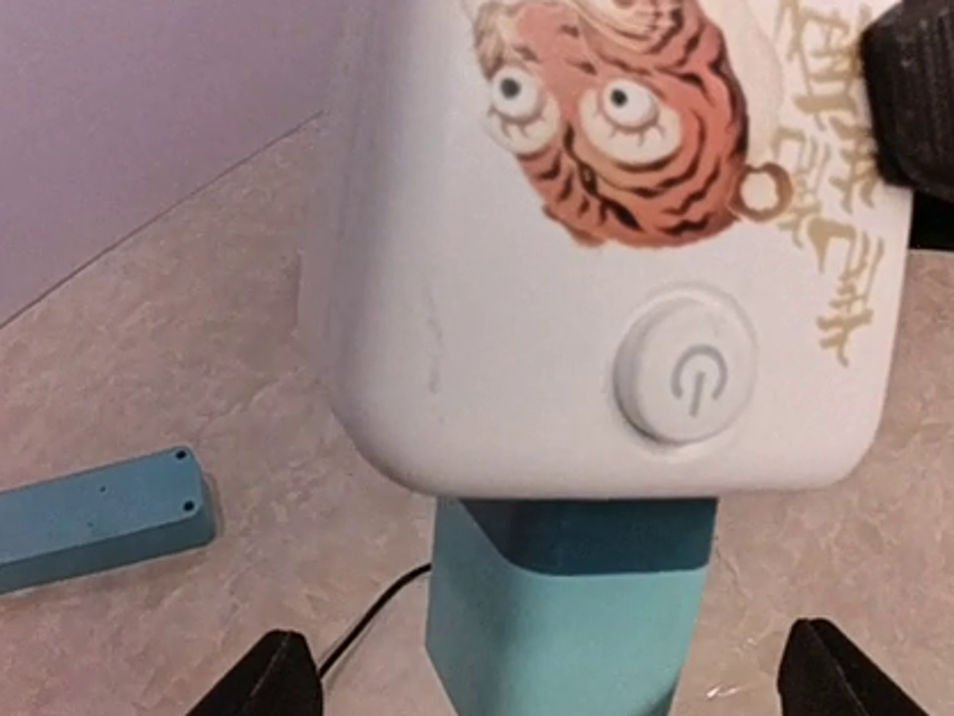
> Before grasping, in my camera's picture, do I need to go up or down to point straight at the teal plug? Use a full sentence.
To face the teal plug head-on, the arm should shift in its camera frame up.
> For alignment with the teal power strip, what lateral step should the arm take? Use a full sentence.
The lateral offset of the teal power strip from the gripper fingertips is 24.7 centimetres to the left.
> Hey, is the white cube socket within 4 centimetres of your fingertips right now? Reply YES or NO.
NO
